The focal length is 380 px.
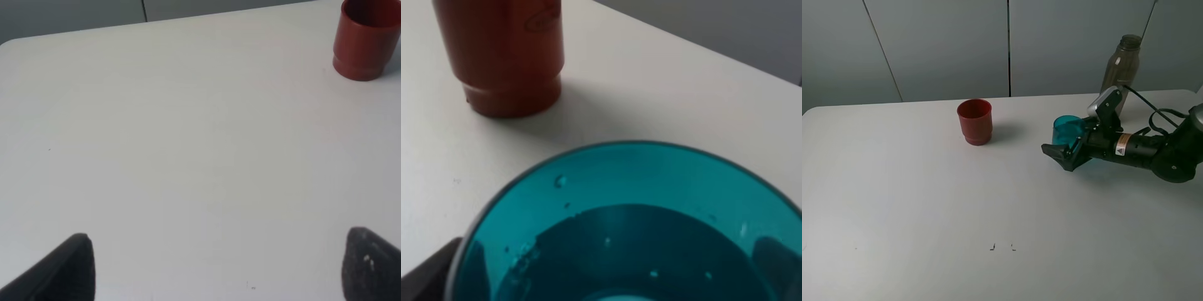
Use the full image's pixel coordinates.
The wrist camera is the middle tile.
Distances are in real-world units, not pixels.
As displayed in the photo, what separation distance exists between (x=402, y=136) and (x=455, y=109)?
0.128 feet

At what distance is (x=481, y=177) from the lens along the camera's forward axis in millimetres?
222

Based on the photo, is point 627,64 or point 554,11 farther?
point 627,64

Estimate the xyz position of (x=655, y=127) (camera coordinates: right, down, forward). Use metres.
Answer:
(0.036, -0.016, 0.262)

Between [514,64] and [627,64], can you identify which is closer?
[514,64]

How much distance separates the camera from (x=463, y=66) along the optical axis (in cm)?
23.4

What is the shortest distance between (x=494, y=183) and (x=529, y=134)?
0.05 m

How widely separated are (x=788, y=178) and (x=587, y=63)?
17.8 cm

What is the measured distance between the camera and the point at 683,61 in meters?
0.33

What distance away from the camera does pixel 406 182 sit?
0.719 feet

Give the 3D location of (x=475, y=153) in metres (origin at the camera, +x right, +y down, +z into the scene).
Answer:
(-0.079, 0.001, 0.238)

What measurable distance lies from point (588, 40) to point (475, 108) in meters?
0.14

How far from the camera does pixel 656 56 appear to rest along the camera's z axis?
0.33m

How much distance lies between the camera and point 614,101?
0.28 meters

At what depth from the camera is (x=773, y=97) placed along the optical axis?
288 mm

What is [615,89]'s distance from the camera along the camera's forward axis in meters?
0.29
